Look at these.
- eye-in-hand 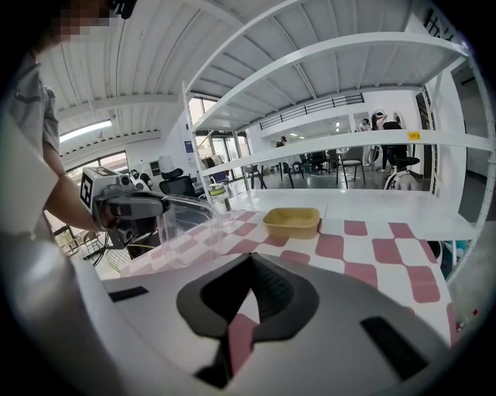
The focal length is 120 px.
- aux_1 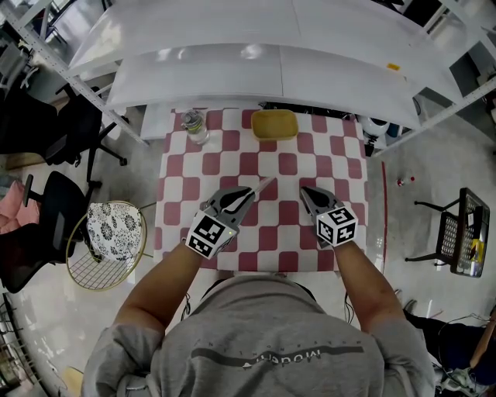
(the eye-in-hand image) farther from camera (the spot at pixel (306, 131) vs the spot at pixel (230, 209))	the spot at pixel (306, 131)
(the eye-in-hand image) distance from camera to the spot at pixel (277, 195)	1.06 metres
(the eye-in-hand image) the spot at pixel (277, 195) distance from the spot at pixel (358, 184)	1.93 metres
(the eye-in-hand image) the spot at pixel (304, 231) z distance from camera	0.28 metres
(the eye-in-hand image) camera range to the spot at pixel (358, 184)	1.73 metres
